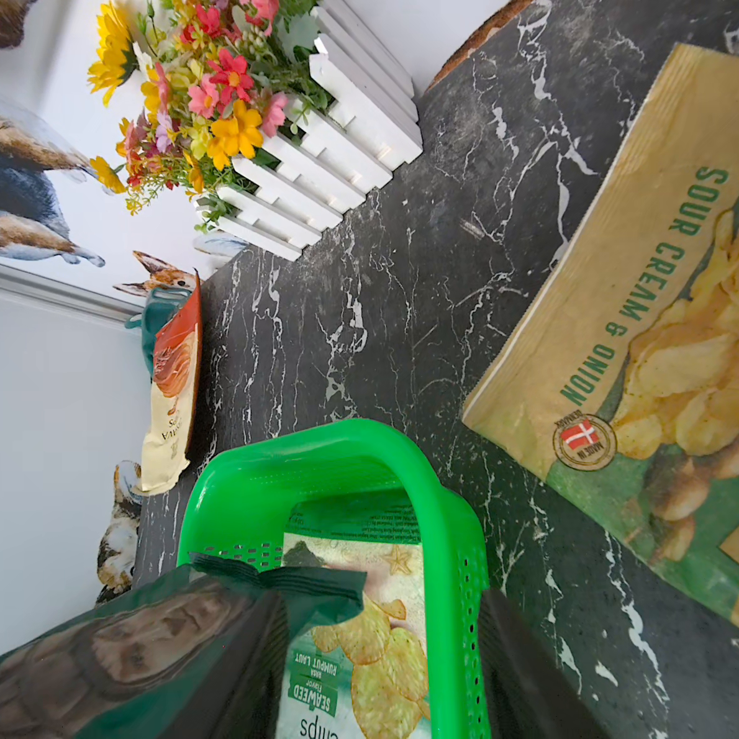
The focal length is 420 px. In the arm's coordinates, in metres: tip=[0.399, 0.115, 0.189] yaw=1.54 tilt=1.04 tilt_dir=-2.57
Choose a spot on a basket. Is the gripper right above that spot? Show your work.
Basket: pixel (344, 457)
Spot straight below the gripper: (619, 565)
Error right in the picture ≈ -0.123 m
Error up in the picture ≈ 0.053 m
Picture right, in the arm's axes = (cos(yaw), sin(yaw)) = (cos(1.54), sin(1.54)) = (0.031, 1.000)
Picture up, in the arm's axes = (-sin(yaw), cos(yaw)) = (-1.000, 0.031)
Move = error right * picture right + error up * picture up = -0.123 * (0.031, 1.000) + 0.053 * (-1.000, 0.031) = (-0.057, -0.121) m
Target = tip + move = (0.399, 0.115) + (-0.057, -0.121) = (0.342, -0.006) m
Length of the move = sqrt((-0.057)^2 + (-0.121)^2) = 0.134 m
Lined up (within 0.02 m)? 0.134 >= 0.02, so no
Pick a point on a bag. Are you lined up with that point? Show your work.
Bag: pixel (738, 380)
Spot straight below the gripper: (619, 565)
Error right in the picture ≈ 0.066 m
Error up in the picture ≈ 0.073 m
Picture right, in the arm's axes = (cos(yaw), sin(yaw)) = (cos(1.54), sin(1.54)) = (0.031, 1.000)
Picture up, in the arm's axes = (-sin(yaw), cos(yaw)) = (-1.000, 0.031)
Move = error right * picture right + error up * picture up = 0.066 * (0.031, 1.000) + 0.073 * (-1.000, 0.031) = (-0.071, 0.068) m
Target = tip + move = (0.399, 0.115) + (-0.071, 0.068) = (0.328, 0.183) m
Length of the move = sqrt((-0.071)^2 + 0.068^2) = 0.098 m
Lined up (within 0.02 m)? 0.098 >= 0.02, so no
